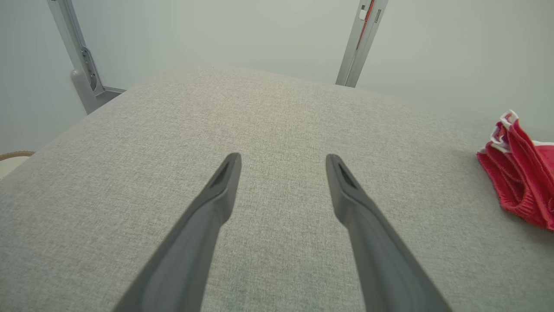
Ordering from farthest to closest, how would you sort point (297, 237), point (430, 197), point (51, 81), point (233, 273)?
point (51, 81), point (430, 197), point (297, 237), point (233, 273)

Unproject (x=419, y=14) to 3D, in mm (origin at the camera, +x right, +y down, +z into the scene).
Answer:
(413, -389, 590)

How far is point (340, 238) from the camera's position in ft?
0.592

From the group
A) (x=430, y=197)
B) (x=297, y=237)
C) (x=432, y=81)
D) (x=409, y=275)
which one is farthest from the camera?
(x=432, y=81)

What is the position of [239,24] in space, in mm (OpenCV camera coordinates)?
(-124, -406, 686)

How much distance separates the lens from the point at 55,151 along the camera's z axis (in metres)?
0.224

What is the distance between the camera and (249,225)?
0.592 ft

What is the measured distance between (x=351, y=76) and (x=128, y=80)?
89.7cm

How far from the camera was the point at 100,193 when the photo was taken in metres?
0.186

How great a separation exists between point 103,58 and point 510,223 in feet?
4.007

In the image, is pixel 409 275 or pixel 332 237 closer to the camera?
pixel 409 275

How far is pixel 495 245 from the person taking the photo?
0.188 m

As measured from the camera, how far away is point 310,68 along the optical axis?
2.415ft

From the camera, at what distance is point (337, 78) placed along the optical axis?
29.24 inches

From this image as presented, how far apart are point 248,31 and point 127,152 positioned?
0.614 metres

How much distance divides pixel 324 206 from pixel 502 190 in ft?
0.705

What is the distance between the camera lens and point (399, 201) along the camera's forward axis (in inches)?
8.40

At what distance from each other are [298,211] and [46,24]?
79.0 cm

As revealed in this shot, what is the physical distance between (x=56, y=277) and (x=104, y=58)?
0.988 meters

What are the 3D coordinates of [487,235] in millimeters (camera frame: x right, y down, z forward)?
(205, 85, 195)

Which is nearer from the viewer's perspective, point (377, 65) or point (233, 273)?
point (233, 273)

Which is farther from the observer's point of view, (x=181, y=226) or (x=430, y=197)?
(x=430, y=197)

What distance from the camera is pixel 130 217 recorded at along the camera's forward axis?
173 millimetres
